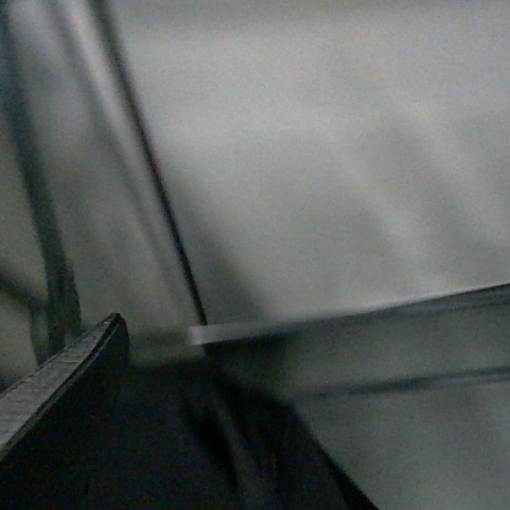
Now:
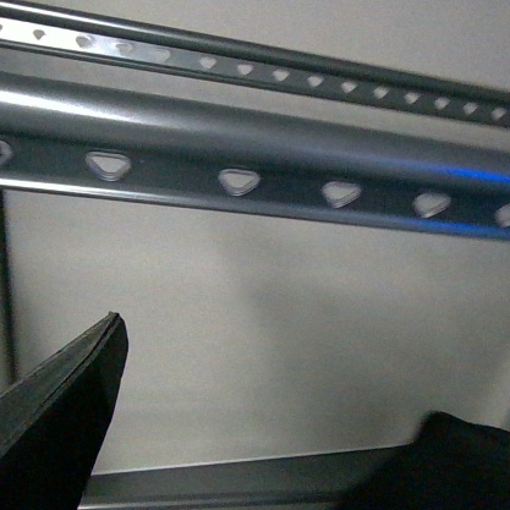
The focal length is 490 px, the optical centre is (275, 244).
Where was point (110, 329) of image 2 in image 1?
on the gripper
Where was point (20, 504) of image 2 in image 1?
on the gripper
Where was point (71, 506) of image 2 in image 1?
on the gripper
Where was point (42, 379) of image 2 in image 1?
on the gripper
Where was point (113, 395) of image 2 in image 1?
on the gripper
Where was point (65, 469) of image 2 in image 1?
on the gripper
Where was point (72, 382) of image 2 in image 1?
on the gripper
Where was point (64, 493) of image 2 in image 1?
on the gripper
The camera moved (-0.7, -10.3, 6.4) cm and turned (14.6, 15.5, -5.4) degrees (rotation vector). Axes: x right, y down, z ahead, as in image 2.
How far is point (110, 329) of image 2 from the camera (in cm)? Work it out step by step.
In image 1: it moves with the camera, so can't triangulate
Depth by eye ≈ 9.5 cm
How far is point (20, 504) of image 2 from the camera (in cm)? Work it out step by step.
In image 1: it moves with the camera, so can't triangulate
Depth by eye ≈ 6.7 cm
